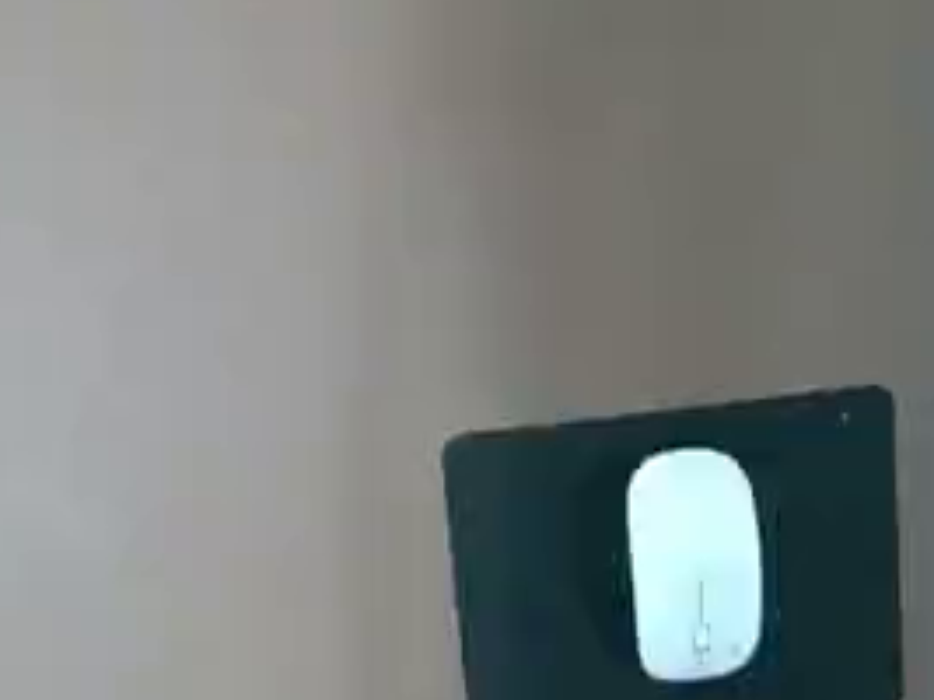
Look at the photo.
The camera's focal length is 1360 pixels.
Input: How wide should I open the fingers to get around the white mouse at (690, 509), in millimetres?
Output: around 59 mm
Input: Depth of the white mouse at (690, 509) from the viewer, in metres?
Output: around 0.607 m
